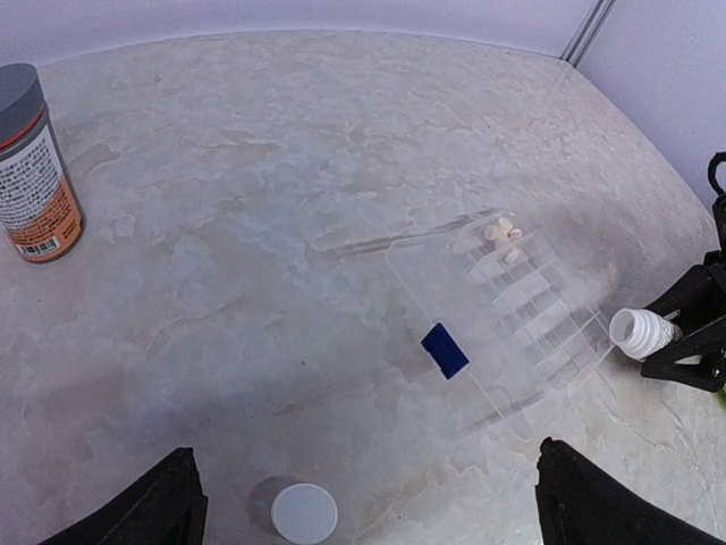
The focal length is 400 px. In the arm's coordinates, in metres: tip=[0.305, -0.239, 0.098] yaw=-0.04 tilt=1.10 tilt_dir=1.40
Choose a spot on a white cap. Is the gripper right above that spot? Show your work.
White cap: at (303, 510)
Where the gripper would land: (323, 493)
Offset right in the picture: about -0.009 m
Offset up in the picture: about -0.008 m
Picture right, in the arm's axes = (cos(yaw), sin(yaw)) = (cos(-0.04), sin(-0.04)) = (0.999, -0.040)
Picture up, in the arm's axes = (-sin(yaw), cos(yaw)) = (0.040, 0.999)
Move = offset right * picture right + offset up * picture up = -0.009 * (0.999, -0.040) + (-0.008) * (0.040, 0.999) = (-0.009, -0.008) m
Target = tip + move = (0.305, -0.239) + (-0.009, -0.008) = (0.296, -0.247) m
Length of the move = sqrt((-0.009)^2 + (-0.008)^2) = 0.012 m
Lined up (within 0.02 m)? 0.012 < 0.02, so yes
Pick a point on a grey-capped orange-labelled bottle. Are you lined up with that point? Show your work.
Grey-capped orange-labelled bottle: at (41, 216)
Where the gripper would land: (323, 493)
Offset right in the picture: about -0.163 m
Offset up in the picture: about 0.108 m
Picture right, in the arm's axes = (cos(yaw), sin(yaw)) = (cos(-0.04), sin(-0.04)) = (0.999, -0.040)
Picture up, in the arm's axes = (-sin(yaw), cos(yaw)) = (0.040, 0.999)
Move = offset right * picture right + offset up * picture up = -0.163 * (0.999, -0.040) + 0.108 * (0.040, 0.999) = (-0.159, 0.114) m
Target = tip + move = (0.305, -0.239) + (-0.159, 0.114) = (0.146, -0.125) m
Length of the move = sqrt((-0.159)^2 + 0.114^2) = 0.196 m
Lined up (within 0.02 m)? 0.196 >= 0.02, so no
